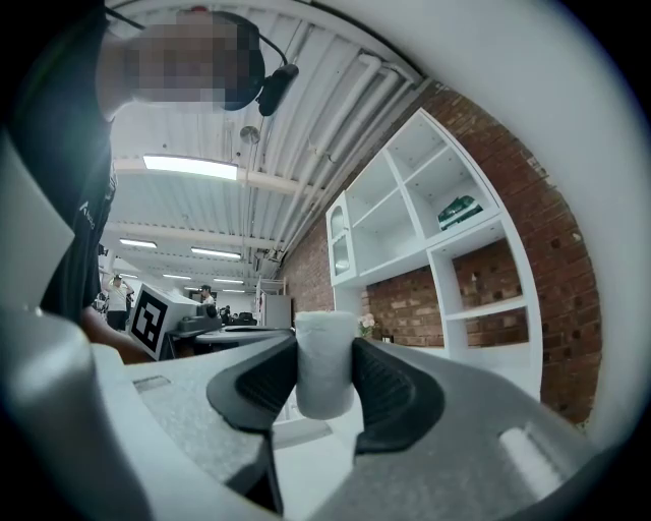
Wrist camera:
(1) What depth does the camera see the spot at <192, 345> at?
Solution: approximately 5.0 inches
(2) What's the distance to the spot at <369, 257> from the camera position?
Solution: approximately 37.9 inches
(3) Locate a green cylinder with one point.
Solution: I don't see a green cylinder.
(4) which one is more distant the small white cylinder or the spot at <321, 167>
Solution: the spot at <321, 167>
